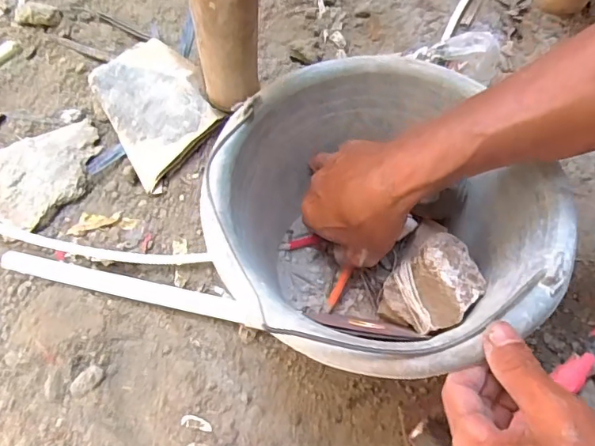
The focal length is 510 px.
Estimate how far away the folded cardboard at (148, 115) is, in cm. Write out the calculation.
Edge pixels: (125, 50), (184, 158)
Actual size ~ 14.4 cm
Size in pixels = sqrt((184 - 125)**2 + (158 - 50)**2) = 123 px
Distance from the camera = focal length * actual size / size in pixels = 510 * 14.4 / 123 = 59.7 cm
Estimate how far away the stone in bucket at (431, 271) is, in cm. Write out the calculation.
Edge pixels: (444, 226), (387, 319)
Actual size ~ 8.8 cm
Size in pixels = sqrt((444 - 387)**2 + (319 - 226)**2) = 109 px
Distance from the camera = focal length * actual size / size in pixels = 510 * 8.8 / 109 = 41.2 cm
